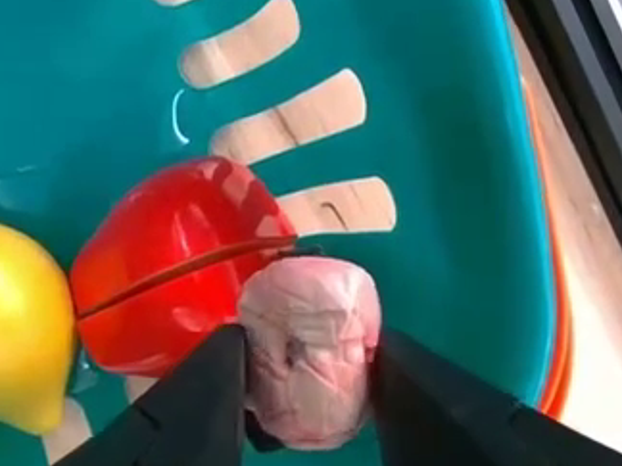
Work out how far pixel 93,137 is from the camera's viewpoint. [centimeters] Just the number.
18.6
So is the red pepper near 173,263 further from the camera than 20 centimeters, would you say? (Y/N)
N
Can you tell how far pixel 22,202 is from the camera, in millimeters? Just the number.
180
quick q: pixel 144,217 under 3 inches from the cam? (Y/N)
N
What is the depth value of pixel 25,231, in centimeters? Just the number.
18.1
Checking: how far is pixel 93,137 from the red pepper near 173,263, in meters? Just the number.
0.064
